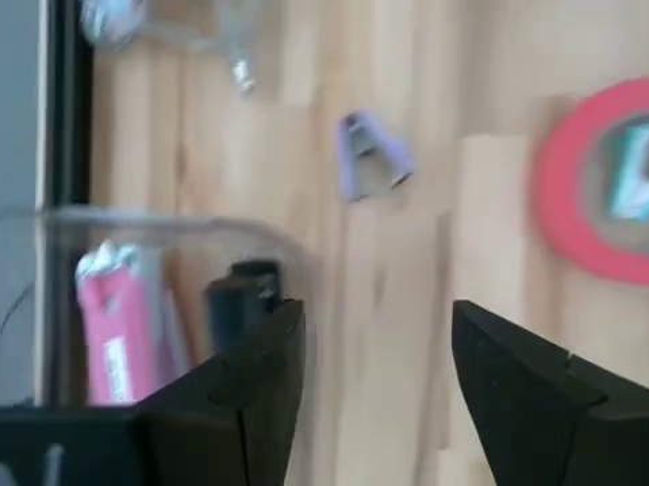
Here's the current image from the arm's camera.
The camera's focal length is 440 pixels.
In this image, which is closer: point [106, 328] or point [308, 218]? point [106, 328]
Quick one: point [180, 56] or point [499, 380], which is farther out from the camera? point [180, 56]
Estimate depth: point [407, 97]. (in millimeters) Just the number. 282
